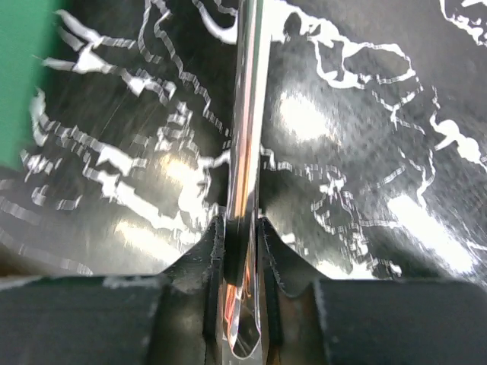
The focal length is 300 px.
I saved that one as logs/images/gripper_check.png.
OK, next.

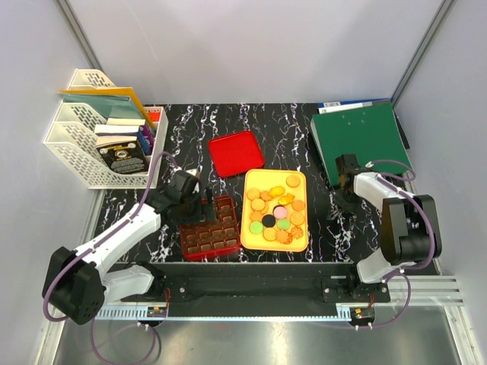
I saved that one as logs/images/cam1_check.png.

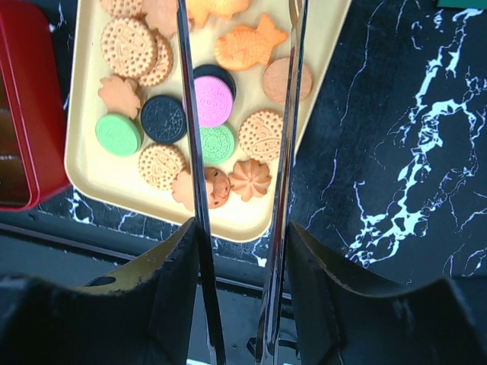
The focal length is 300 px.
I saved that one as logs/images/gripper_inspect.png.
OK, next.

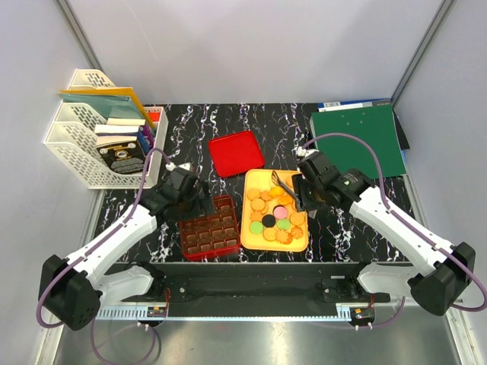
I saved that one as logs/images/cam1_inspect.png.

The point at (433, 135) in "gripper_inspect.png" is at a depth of 28 centimetres.
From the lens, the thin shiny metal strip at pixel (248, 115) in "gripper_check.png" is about 12 centimetres away.
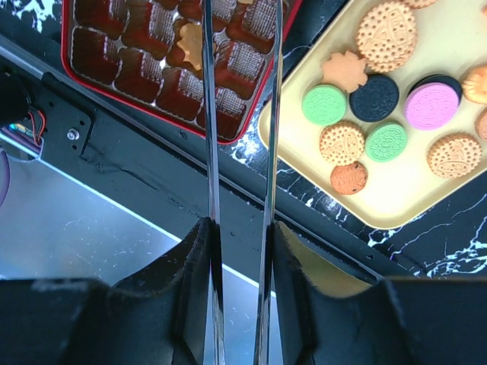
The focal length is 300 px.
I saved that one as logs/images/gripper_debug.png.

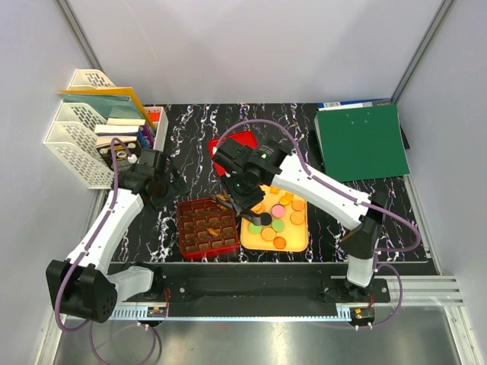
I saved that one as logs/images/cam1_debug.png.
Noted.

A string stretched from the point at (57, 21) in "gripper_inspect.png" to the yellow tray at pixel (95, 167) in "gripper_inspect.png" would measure 14 centimetres.
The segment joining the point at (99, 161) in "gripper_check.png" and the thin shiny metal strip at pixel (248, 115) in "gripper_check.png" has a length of 7 centimetres.
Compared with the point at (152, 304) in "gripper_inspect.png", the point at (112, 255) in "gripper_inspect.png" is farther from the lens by 29 centimetres.
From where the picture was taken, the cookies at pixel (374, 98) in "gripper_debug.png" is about 29 centimetres away.
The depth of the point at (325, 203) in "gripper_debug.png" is 38 centimetres.
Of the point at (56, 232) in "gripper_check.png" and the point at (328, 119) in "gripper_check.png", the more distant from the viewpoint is the point at (56, 232) in "gripper_check.png".
